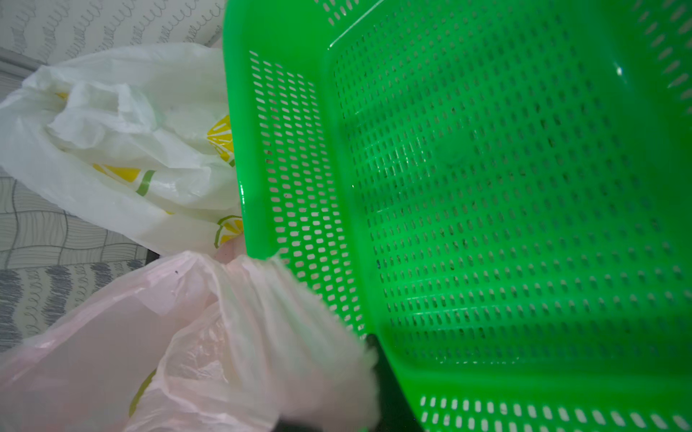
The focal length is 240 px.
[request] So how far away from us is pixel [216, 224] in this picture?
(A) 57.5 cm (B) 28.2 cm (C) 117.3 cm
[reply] (B)
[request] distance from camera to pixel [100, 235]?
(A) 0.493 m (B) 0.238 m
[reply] (A)
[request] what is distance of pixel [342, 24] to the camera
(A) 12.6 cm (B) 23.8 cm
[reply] (B)
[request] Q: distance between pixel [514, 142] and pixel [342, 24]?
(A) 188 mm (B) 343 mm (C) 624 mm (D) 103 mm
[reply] (A)
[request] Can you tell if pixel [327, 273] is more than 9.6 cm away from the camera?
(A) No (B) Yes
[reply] (B)
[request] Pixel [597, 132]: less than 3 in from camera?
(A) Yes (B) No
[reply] (B)
